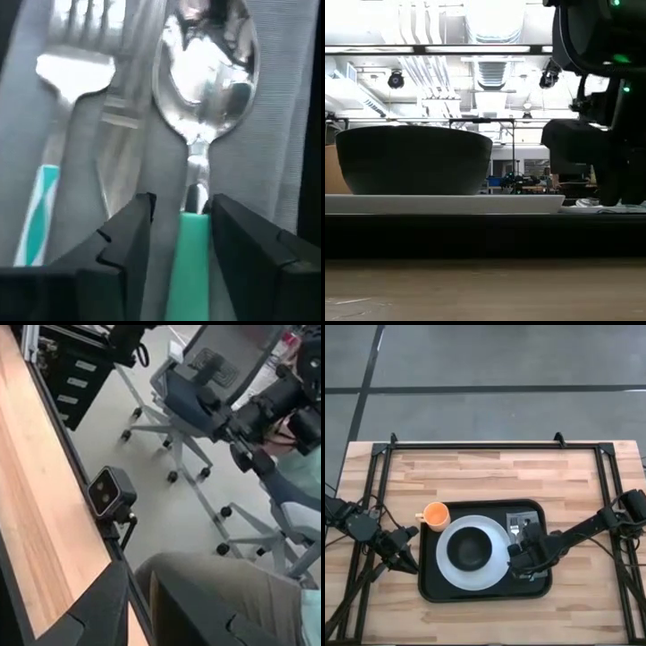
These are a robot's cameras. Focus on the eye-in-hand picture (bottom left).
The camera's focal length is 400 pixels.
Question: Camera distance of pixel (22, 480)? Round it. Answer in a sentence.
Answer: Pixel (22, 480) is at a depth of 42 centimeters.

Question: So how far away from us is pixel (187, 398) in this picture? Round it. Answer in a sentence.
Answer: The depth of pixel (187, 398) is 269 centimeters.

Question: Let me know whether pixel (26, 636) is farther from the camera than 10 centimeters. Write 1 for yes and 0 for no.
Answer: 1

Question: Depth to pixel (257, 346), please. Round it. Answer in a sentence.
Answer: Seen from the camera, pixel (257, 346) lies at a depth of 275 centimeters.

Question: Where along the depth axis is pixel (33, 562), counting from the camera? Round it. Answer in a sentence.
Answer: Pixel (33, 562) is at a depth of 35 centimeters.

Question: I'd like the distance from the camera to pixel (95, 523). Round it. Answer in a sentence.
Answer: The distance between the lens and pixel (95, 523) is 45 centimeters.

